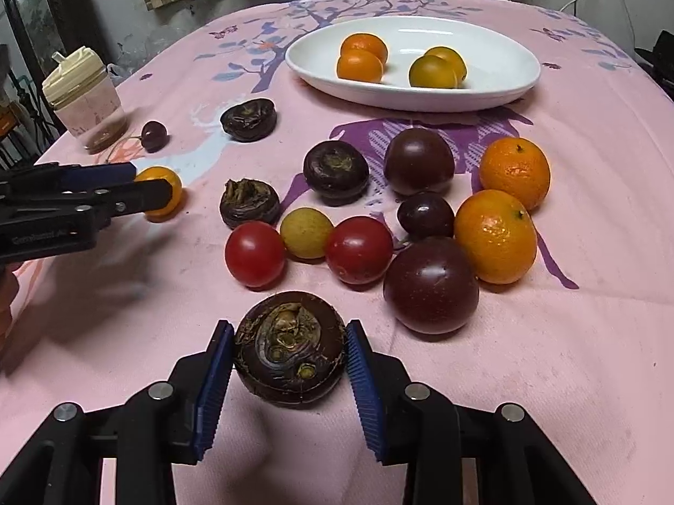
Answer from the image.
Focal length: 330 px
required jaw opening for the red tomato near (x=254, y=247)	29 mm
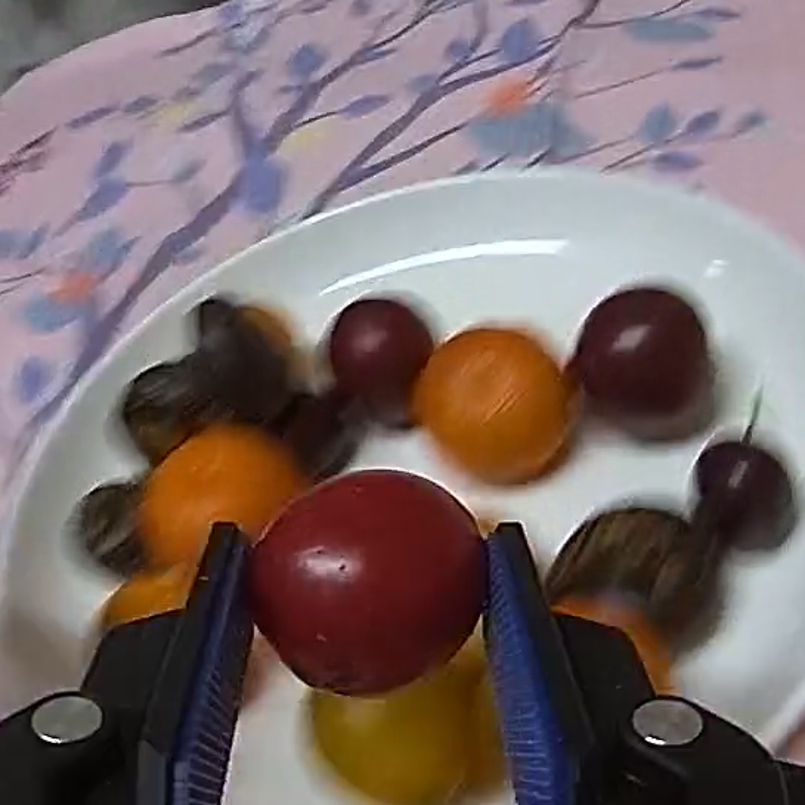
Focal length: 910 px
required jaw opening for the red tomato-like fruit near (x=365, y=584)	31 mm
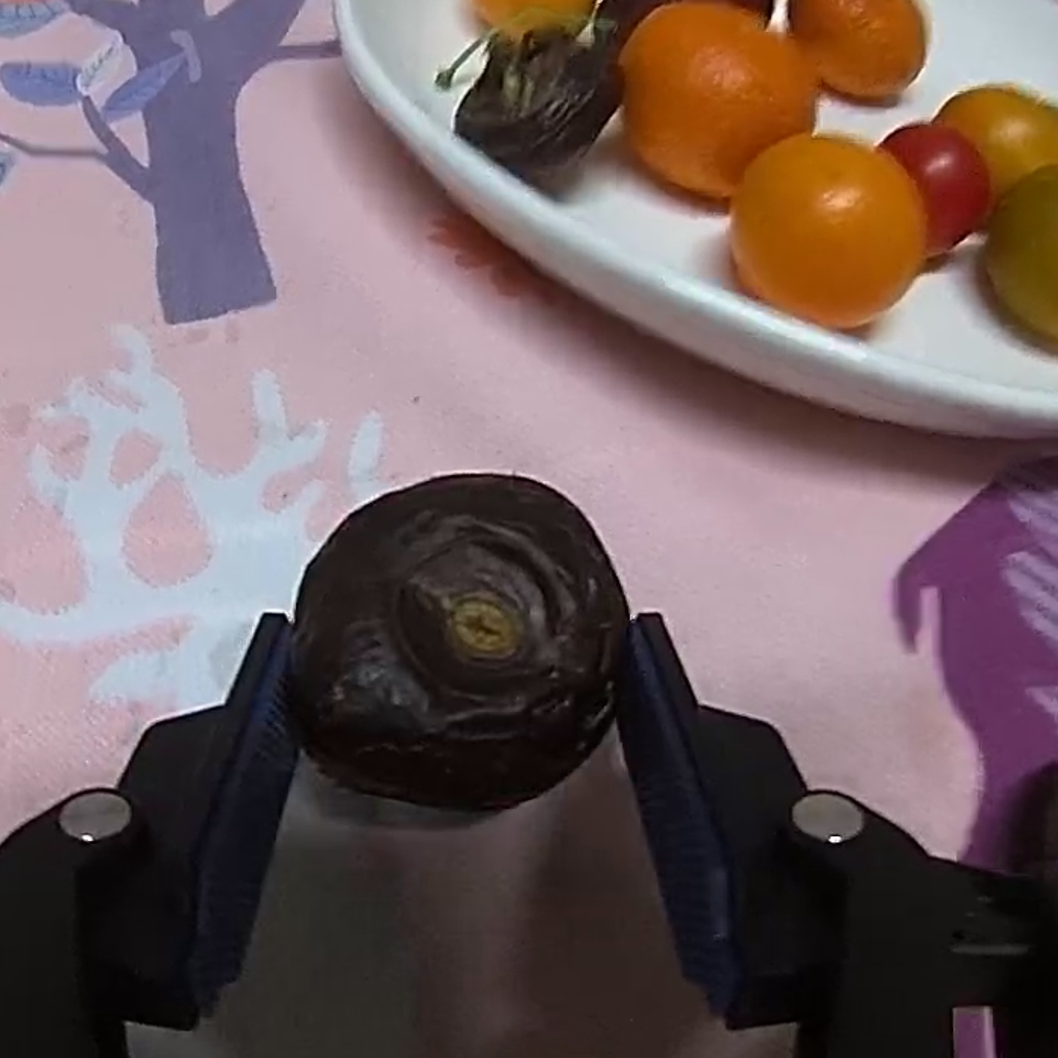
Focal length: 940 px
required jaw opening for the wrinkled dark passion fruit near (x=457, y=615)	40 mm
